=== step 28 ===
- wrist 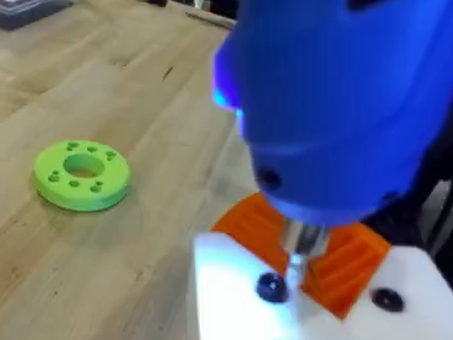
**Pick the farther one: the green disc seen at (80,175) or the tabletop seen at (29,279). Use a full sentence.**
Out of the green disc seen at (80,175) and the tabletop seen at (29,279), the one further from the camera is the green disc.

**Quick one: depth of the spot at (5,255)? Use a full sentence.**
The distance from the camera to the spot at (5,255) comes out to 0.324 m.

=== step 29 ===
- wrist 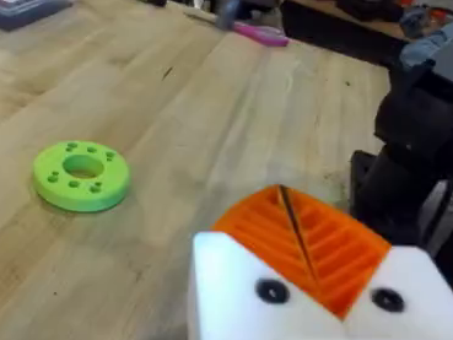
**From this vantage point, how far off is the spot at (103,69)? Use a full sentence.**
In camera coordinates, the spot at (103,69) has a depth of 0.621 m.

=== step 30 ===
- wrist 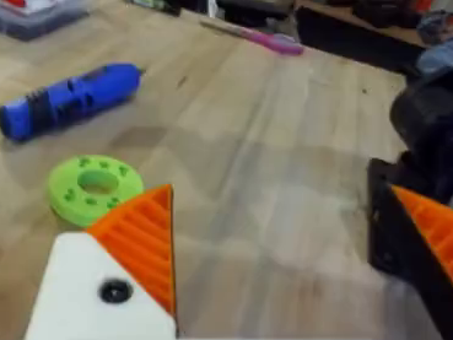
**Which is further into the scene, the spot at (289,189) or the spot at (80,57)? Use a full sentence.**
Looking at the spot at (289,189) and the spot at (80,57), the one further back is the spot at (80,57).

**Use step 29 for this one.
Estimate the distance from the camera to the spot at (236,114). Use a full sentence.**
The spot at (236,114) sits 0.617 m from the camera.

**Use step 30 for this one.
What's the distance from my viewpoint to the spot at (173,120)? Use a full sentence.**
The distance from the camera to the spot at (173,120) comes out to 0.576 m.

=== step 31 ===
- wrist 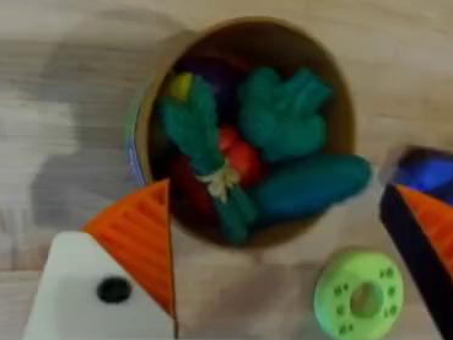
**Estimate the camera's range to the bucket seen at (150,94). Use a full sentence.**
In camera coordinates, the bucket seen at (150,94) has a depth of 0.233 m.

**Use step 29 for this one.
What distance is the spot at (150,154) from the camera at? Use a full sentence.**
The range from the camera to the spot at (150,154) is 0.489 m.

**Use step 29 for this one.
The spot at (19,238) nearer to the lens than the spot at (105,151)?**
Yes

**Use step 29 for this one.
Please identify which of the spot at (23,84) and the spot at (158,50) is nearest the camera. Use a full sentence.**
Measured from the camera, the closer of the spot at (23,84) and the spot at (158,50) is the spot at (23,84).

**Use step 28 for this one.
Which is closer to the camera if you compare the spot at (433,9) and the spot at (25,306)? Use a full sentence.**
Of the spot at (433,9) and the spot at (25,306), the one in front from the camera's view is the spot at (433,9).

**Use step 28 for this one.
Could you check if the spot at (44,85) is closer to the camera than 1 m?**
Yes

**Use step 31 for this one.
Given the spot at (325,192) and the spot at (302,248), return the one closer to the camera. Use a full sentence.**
Between the spot at (325,192) and the spot at (302,248), the one more in the foreground is the spot at (325,192).

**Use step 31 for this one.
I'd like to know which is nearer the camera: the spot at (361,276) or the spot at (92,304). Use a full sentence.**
Between the spot at (361,276) and the spot at (92,304), the one that comes first in depth is the spot at (92,304).

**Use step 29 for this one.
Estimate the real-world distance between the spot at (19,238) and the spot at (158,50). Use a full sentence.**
A string stretched from the spot at (19,238) to the spot at (158,50) would measure 0.459 m.

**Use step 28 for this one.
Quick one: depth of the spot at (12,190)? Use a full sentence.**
The spot at (12,190) appears at a camera distance of 0.381 m.

